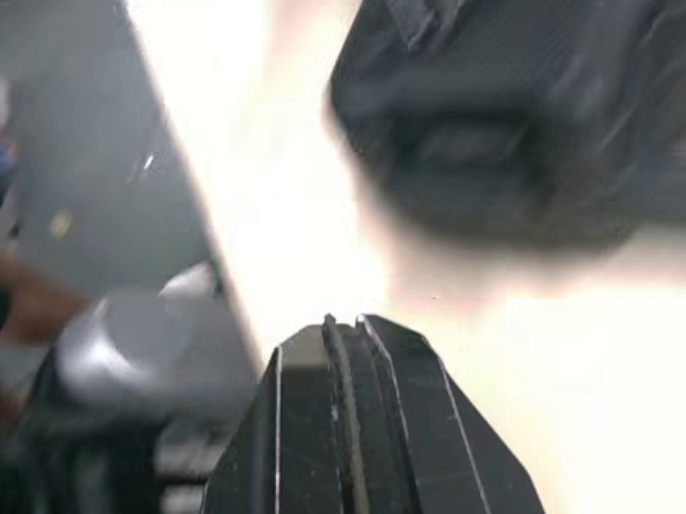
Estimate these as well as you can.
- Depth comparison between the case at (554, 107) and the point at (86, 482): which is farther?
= point at (86, 482)
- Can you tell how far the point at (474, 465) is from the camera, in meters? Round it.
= 0.06
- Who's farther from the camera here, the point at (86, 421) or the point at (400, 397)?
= point at (86, 421)
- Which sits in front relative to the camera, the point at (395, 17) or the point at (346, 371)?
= point at (346, 371)
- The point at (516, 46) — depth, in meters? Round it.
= 0.11
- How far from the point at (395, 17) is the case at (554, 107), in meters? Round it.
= 0.04
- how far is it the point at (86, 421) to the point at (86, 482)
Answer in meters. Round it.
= 0.05
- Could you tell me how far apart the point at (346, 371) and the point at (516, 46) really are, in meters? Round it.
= 0.07
